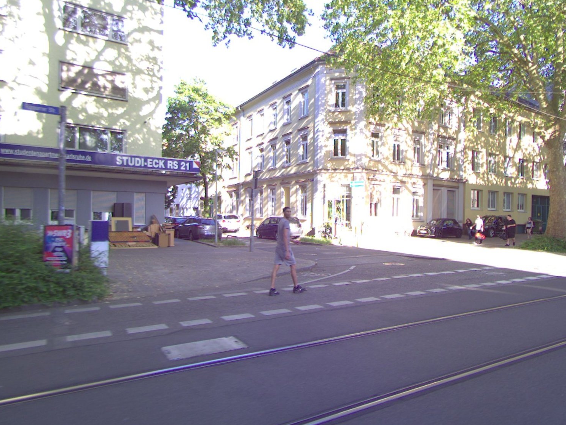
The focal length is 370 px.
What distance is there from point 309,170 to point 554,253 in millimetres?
16039

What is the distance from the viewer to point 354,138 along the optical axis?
27.4m

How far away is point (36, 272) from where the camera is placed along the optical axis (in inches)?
267

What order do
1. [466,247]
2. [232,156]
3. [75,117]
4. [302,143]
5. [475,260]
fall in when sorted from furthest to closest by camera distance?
[232,156], [302,143], [466,247], [75,117], [475,260]

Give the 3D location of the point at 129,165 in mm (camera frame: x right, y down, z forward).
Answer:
(-7305, -2119, 17895)

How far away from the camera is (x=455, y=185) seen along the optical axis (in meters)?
32.9

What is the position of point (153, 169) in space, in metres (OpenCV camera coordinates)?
(-6.35, -2.05, 18.49)

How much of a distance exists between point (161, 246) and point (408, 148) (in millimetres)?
21312

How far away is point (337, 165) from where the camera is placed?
90.8 feet

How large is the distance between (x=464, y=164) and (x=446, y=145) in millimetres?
2530

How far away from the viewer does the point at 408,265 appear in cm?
1265

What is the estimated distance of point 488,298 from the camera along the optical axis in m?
7.31

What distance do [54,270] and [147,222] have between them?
12858mm

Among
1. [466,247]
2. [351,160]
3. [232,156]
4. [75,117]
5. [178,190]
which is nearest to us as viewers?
[75,117]

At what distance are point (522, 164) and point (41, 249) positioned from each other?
144 feet

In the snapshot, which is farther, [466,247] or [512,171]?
[512,171]

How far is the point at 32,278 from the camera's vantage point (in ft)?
22.0

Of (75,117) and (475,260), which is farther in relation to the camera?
(75,117)

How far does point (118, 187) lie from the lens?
18.9m

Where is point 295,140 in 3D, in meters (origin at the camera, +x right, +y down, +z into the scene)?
(1.06, -5.58, 30.51)

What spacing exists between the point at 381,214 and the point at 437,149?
28.2ft

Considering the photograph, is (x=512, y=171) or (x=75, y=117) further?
(x=512, y=171)

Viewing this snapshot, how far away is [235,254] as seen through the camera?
15.3 metres
